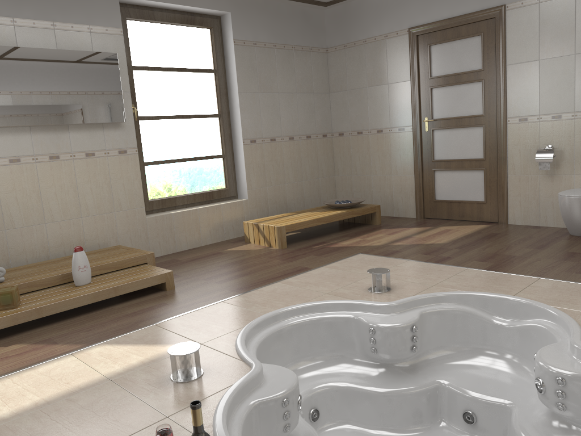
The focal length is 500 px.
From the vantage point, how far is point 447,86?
17.6 feet

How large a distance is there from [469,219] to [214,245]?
2.75m

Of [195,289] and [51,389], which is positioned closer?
[51,389]

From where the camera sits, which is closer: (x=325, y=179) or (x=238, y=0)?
(x=238, y=0)

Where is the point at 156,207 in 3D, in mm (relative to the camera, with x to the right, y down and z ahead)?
(-1348, -105, 5056)

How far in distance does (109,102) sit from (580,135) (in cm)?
421

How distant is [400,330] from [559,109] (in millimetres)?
3025

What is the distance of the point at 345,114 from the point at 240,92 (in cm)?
152

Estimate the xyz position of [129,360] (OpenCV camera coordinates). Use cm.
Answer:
(-81, 72, 254)

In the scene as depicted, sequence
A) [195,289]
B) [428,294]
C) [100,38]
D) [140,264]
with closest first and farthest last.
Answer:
[428,294]
[195,289]
[140,264]
[100,38]

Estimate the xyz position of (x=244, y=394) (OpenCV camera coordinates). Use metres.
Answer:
(-0.20, 0.76, 2.16)

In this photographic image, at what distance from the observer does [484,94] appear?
5101 millimetres

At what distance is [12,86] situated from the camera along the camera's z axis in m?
3.87

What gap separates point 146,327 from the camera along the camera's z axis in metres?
2.98

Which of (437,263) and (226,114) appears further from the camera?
(226,114)

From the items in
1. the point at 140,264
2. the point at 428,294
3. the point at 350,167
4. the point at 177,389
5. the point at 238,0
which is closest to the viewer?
the point at 177,389

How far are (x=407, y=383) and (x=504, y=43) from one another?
3.57 meters

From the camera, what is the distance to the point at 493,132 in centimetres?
510

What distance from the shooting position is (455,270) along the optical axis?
12.0 ft

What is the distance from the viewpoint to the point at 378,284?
3290 mm

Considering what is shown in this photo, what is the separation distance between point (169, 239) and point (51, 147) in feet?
4.56

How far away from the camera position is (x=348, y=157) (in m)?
6.47

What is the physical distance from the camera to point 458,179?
18.0 feet
